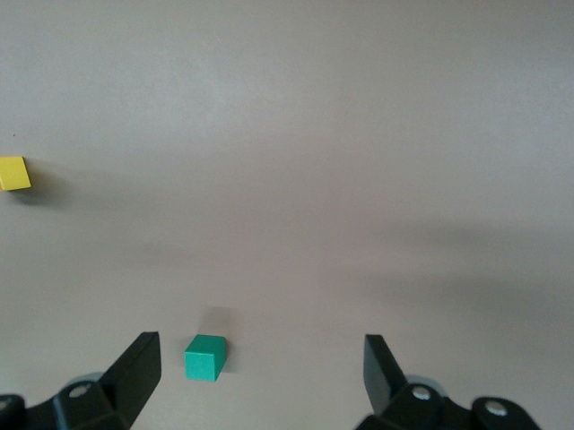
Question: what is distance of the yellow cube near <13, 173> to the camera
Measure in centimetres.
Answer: Estimated at 52.7 centimetres.

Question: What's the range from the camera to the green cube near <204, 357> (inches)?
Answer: Looks like 20.7 inches.

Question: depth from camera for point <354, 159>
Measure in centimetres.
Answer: Somewhere near 48.3 centimetres.

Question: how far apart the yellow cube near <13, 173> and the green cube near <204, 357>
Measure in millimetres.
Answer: Somewhere around 406 millimetres.

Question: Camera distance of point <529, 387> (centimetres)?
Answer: Depth: 52.0 centimetres.

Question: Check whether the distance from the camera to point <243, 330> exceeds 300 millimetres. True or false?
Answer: true

